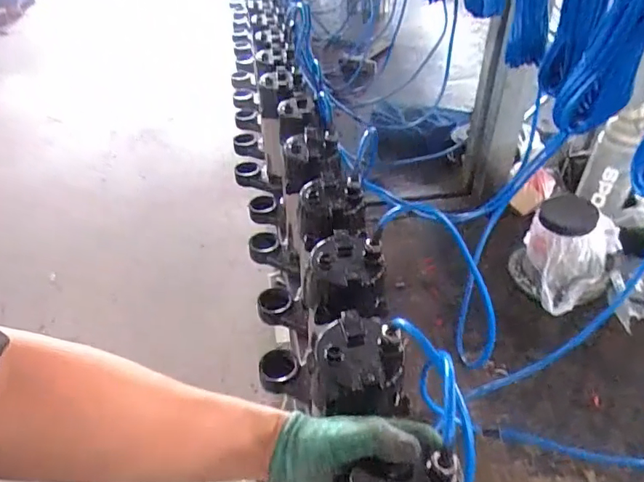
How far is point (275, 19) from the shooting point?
1304mm

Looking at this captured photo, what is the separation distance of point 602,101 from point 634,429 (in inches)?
17.17

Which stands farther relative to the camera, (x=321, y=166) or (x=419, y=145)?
(x=419, y=145)

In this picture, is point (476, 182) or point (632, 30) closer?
point (632, 30)

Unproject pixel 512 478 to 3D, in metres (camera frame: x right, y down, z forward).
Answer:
(0.223, 0.278, 0.592)

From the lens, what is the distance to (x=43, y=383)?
1.176ft

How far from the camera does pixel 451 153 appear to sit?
1.126 meters

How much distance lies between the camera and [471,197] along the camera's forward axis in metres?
1.085

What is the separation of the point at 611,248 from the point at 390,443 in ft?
2.052

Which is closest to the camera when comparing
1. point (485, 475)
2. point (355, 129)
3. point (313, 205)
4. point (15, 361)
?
point (15, 361)

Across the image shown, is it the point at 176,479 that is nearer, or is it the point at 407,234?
the point at 176,479

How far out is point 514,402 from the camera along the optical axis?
2.290 ft

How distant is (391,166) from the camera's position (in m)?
1.122

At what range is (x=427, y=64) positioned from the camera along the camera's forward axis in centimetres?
133.1

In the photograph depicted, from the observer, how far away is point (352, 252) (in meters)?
0.602

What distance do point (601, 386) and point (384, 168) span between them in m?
0.599

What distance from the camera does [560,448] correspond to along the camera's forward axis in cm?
61.5

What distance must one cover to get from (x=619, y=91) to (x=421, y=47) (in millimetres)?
1233

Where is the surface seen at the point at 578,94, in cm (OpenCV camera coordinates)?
(30.7, -17.6, 60.5)

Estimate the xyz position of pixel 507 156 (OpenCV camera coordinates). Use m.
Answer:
(0.374, -0.171, 1.018)

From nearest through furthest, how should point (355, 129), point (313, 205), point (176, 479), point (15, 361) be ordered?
point (15, 361), point (176, 479), point (313, 205), point (355, 129)

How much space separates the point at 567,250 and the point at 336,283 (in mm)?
430

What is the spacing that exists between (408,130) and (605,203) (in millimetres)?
451
